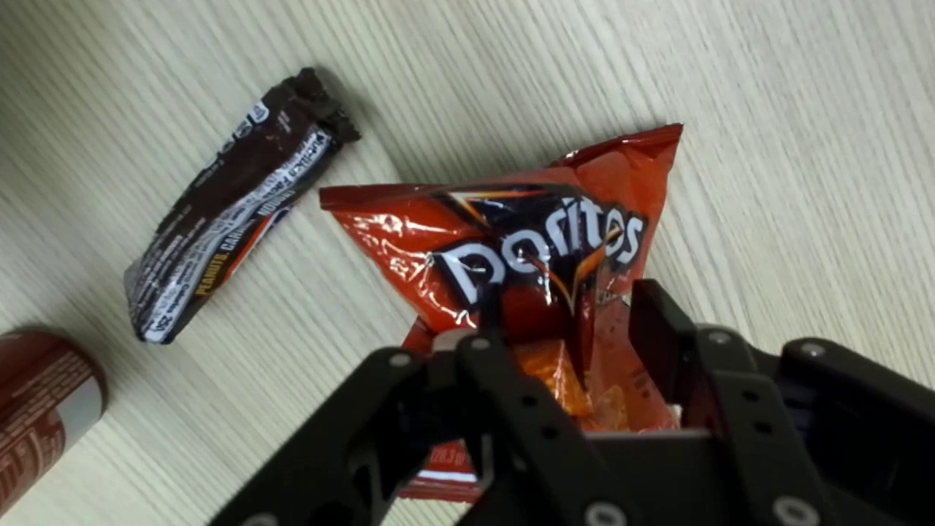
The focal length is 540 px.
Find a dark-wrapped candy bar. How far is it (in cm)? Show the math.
Pixel: (234, 210)
Edge pixels: (128, 314), (330, 96)
Apparent size = sqrt((330 - 128)**2 + (314 - 96)**2) = 297 px
Actual size ~ 11.6 cm
Distance = focal length * actual size / apparent size = 540 * 11.6 / 297 = 21.1 cm
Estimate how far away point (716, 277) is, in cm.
23.7
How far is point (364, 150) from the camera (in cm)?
21.7
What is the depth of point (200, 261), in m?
0.205
